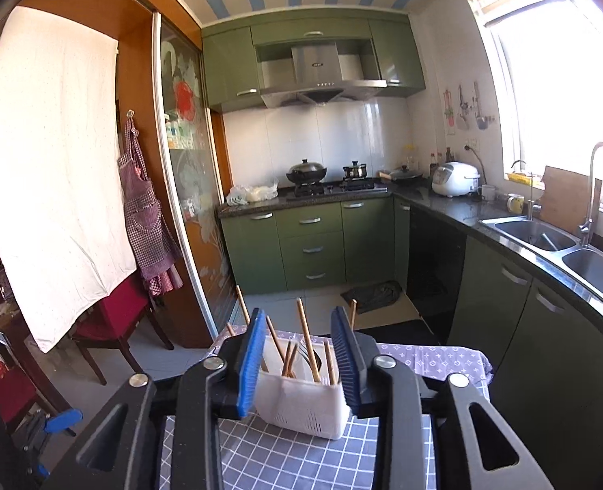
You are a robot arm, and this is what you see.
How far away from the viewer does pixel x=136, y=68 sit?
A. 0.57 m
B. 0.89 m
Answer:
B
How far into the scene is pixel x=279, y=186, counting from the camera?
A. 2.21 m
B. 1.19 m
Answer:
A
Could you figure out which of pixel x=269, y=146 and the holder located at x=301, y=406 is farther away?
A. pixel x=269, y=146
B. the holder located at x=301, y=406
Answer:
A
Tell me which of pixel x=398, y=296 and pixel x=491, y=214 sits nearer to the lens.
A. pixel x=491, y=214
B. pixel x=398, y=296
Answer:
A
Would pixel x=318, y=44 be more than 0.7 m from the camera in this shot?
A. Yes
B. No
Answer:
A
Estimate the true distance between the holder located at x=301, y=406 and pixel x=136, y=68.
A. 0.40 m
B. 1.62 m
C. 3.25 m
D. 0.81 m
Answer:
B
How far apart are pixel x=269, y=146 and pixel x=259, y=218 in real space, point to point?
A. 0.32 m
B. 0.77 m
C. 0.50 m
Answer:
B
